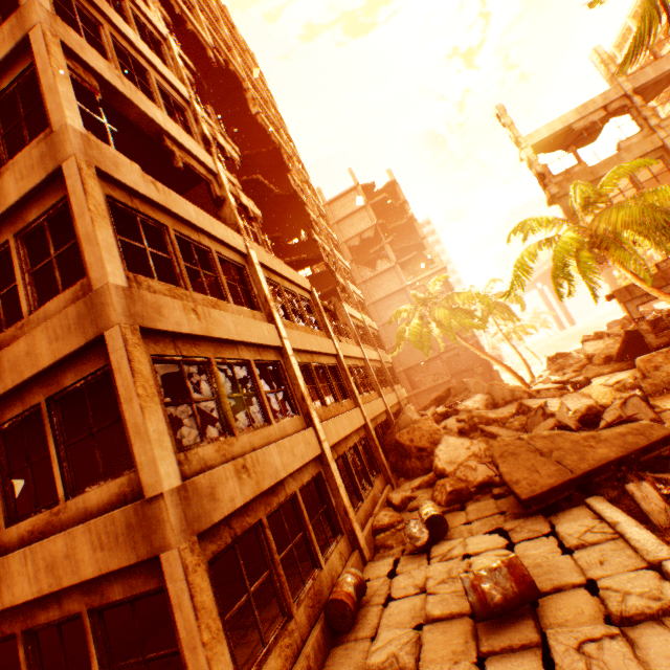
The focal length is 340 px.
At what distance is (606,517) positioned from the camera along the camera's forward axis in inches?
232

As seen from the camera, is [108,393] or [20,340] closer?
[20,340]

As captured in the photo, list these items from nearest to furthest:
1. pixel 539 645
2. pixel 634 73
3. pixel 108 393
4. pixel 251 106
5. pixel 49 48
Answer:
1. pixel 539 645
2. pixel 49 48
3. pixel 108 393
4. pixel 634 73
5. pixel 251 106

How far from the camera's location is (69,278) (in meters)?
8.35

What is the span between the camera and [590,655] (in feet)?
11.9

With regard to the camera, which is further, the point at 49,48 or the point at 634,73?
the point at 634,73

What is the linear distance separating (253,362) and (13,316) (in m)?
6.82

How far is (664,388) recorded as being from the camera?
13398 millimetres

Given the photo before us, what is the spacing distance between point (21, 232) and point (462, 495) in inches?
455

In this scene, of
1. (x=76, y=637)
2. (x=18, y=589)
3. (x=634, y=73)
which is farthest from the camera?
(x=634, y=73)

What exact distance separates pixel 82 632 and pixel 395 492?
10553 millimetres

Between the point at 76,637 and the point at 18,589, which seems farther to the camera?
the point at 76,637

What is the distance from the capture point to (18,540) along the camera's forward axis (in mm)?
5059

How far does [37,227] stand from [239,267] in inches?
175

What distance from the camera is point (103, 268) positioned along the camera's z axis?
4.88 m

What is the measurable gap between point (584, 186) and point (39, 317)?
14688 millimetres

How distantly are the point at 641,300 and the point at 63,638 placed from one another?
71.7 ft

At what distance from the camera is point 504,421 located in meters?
12.4

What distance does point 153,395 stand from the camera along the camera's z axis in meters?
4.66

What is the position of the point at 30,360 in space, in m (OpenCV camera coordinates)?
(-4.69, 0.40, 5.17)

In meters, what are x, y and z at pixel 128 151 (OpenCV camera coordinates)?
(-5.60, -4.97, 9.07)

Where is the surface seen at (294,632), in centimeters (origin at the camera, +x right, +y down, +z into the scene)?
(-63, 468, 527)

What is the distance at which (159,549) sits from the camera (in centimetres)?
410
